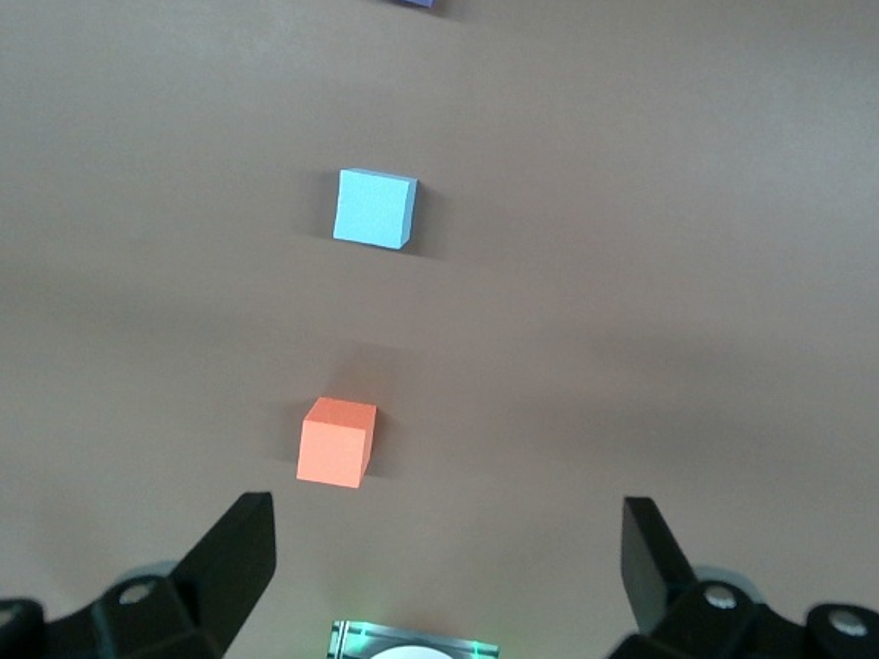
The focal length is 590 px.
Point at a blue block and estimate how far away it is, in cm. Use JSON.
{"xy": [375, 204], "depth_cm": 50.4}
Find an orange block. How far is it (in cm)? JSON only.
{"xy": [338, 428], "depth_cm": 55.8}
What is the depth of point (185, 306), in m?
0.586
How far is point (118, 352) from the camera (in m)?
0.595
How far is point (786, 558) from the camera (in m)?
0.668
